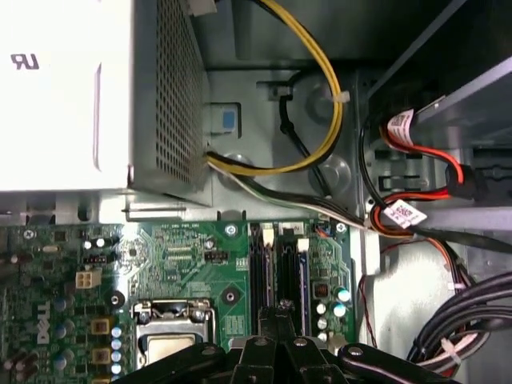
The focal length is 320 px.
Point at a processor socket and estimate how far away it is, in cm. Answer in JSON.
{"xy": [171, 324], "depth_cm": 19.9}
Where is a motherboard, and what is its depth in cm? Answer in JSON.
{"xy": [102, 300], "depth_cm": 20.4}
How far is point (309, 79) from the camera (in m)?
0.228
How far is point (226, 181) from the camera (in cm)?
22.1
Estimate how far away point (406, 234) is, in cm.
18.7
